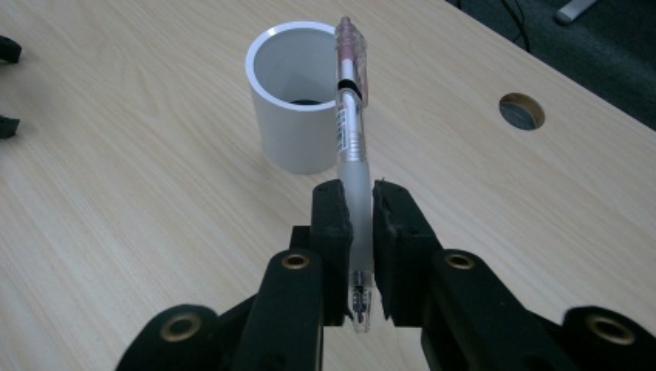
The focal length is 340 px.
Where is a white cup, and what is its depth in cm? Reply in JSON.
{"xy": [290, 56], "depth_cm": 27.9}
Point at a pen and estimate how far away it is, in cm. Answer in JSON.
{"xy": [353, 175], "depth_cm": 10.8}
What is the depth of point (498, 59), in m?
0.39
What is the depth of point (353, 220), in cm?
9.8
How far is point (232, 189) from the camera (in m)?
0.30
